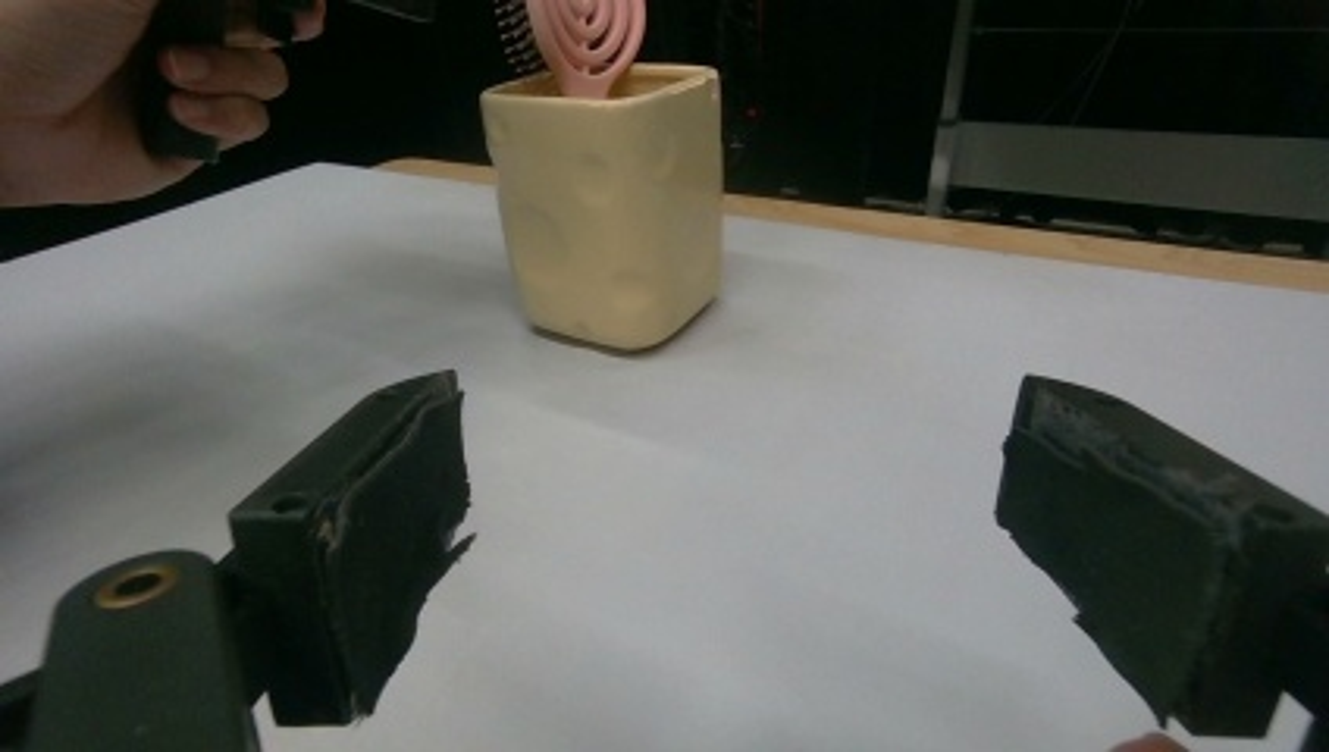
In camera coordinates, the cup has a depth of 0.257 m.
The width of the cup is 0.098 m.
